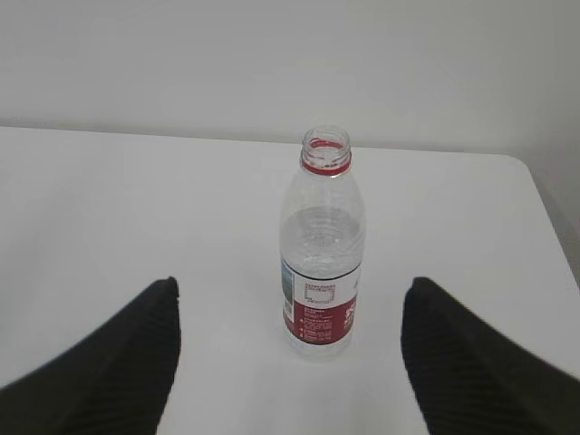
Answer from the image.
Input: Would the bottle go between two walls 3.2 centimetres apart? Write 1 for yes and 0 for no.
Output: 0
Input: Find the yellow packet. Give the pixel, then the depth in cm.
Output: I can't spot any yellow packet.
